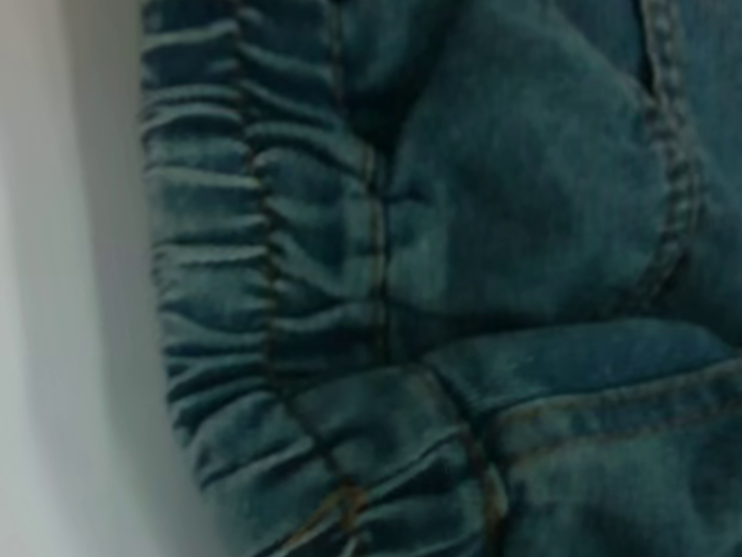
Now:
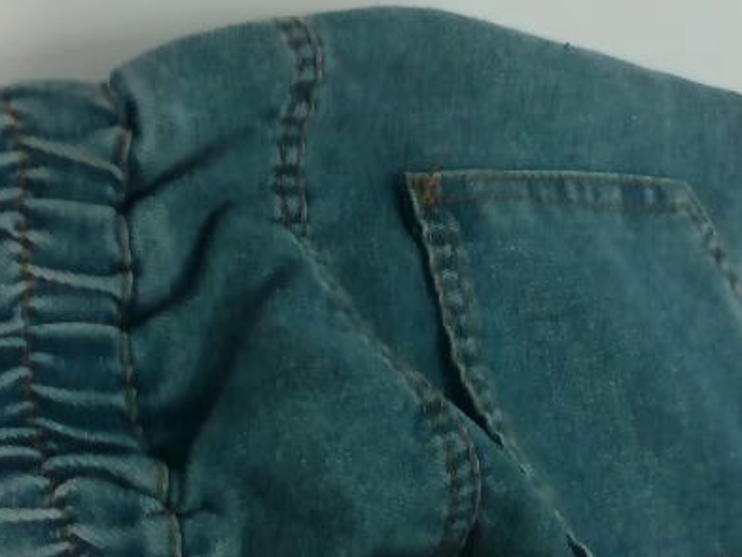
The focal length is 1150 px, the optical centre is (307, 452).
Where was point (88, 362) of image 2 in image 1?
[296, 28]
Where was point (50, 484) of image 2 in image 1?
[249, 151]
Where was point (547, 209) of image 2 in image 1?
out of view
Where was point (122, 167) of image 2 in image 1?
out of view
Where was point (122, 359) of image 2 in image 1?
[330, 30]
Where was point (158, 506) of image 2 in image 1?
[361, 187]
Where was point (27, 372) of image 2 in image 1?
[235, 27]
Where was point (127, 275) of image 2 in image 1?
out of view
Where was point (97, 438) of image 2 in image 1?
[303, 108]
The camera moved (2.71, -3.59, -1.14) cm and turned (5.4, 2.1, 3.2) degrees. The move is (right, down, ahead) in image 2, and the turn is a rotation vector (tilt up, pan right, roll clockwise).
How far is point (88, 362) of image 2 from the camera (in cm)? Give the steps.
Same point in image 1: (296, 28)
Lens distortion: small
With the camera's turn undone = (296, 28) rotated by (-5.4, -2.1, -3.2) degrees = (235, 149)
Disparity in y = 149 - 362 = -213 px
Pixels from centre = 149 - 452 = -303 px
Depth = (focal length × move down - pixels from centre × move ahead) / disparity = (1150 × (-3.59) - (-303) × (-1.14)) / (-213) = (-4128.5 - 345.42) / (-213) = -4473.92 / (-213) = 21.0 cm
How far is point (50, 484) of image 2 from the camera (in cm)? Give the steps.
Same point in image 1: (249, 151)
Lens distortion: small
With the camera's turn undone = (249, 151) rotated by (-5.4, -2.1, -3.2) degrees = (195, 268)
Disparity in y = 268 - 484 = -216 px
Pixels from centre = 268 - 452 = -184 px
Depth = (focal length × move down - pixels from centre × move ahead) / disparity = (1150 × (-3.59) - (-184) × (-1.14)) / (-216) = (-4128.5 - 209.76) / (-216) = -4338.26 / (-216) = 20.1 cm
